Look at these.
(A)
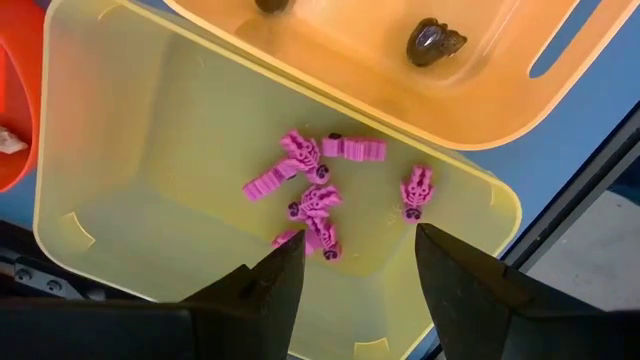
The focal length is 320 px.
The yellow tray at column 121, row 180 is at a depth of 19.0 cm.
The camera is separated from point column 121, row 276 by 16.0 cm.
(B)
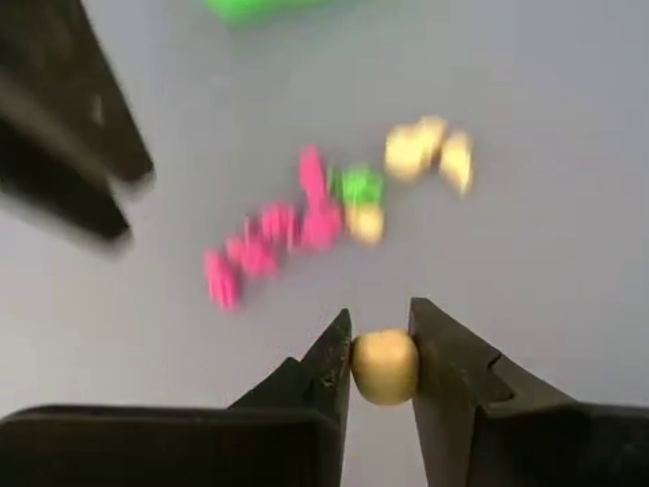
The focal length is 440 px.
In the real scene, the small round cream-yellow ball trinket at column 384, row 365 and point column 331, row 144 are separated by 21.1 cm, point to point.
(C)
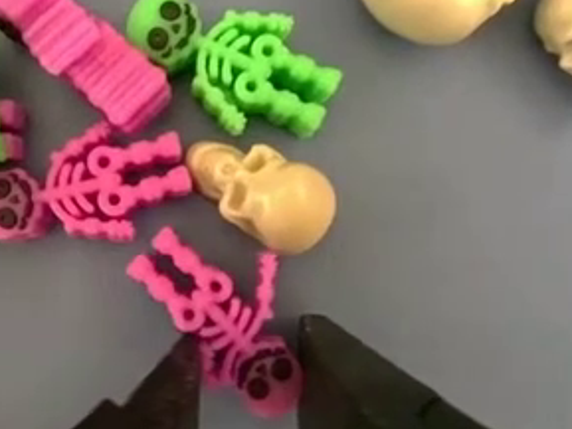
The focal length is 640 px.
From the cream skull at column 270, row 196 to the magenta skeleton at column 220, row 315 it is 2.0 cm.
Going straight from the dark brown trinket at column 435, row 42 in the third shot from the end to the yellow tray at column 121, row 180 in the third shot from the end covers 18.5 cm.
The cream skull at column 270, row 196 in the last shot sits 9.8 cm from the camera.
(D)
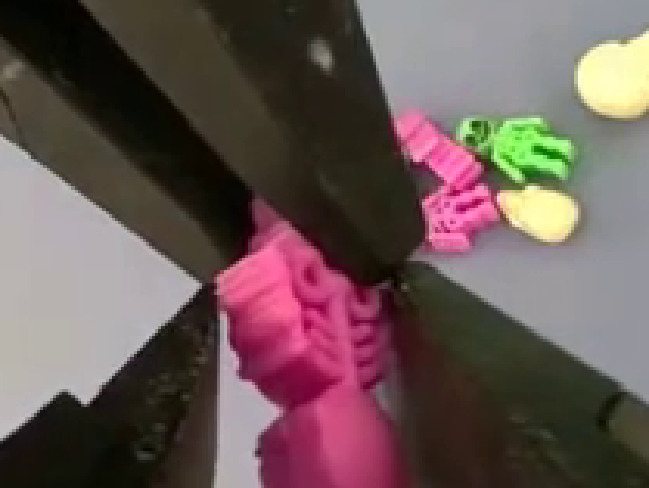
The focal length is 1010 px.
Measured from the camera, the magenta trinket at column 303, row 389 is 10.1 cm away.
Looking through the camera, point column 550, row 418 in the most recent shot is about 7.6 cm away.
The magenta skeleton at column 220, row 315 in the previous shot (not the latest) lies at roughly 9.9 cm from the camera.
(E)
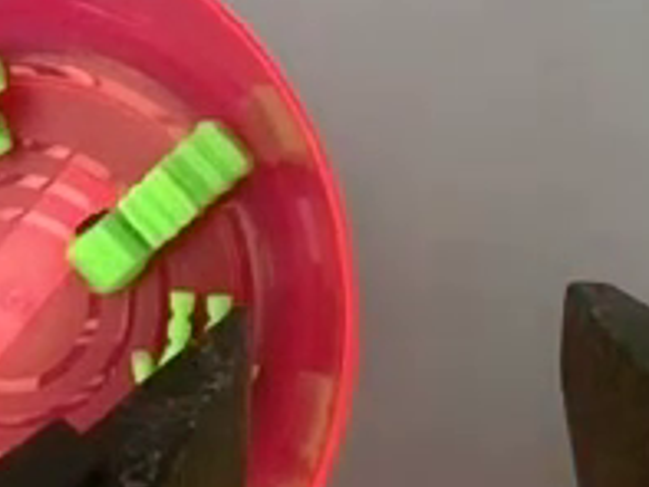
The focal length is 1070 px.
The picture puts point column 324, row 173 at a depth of 14.4 cm.
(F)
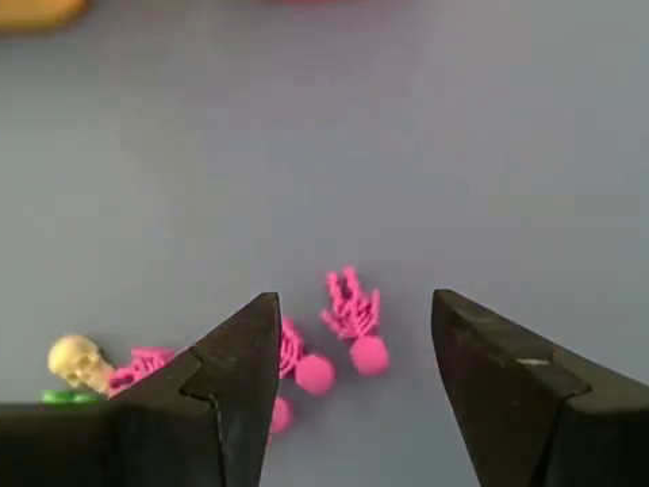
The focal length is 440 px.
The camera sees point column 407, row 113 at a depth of 16.7 cm.
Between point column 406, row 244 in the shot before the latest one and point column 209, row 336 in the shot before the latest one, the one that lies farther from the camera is point column 406, row 244 in the shot before the latest one.
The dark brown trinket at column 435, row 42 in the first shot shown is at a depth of 14.4 cm.
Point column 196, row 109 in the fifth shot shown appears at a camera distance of 17.9 cm.
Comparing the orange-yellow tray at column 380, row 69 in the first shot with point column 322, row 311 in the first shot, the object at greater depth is point column 322, row 311 in the first shot.
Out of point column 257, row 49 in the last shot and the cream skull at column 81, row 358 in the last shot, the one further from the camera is point column 257, row 49 in the last shot.
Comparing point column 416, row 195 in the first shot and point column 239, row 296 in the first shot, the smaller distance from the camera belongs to point column 239, row 296 in the first shot.
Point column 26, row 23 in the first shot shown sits 14.7 cm from the camera.
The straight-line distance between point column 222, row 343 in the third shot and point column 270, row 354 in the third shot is 0.8 cm.
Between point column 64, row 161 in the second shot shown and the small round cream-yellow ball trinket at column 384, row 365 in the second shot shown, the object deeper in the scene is point column 64, row 161 in the second shot shown.
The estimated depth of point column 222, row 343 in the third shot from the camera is 9.9 cm.
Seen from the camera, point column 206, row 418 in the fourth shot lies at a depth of 8.7 cm.
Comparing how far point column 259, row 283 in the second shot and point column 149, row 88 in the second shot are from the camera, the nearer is point column 259, row 283 in the second shot.
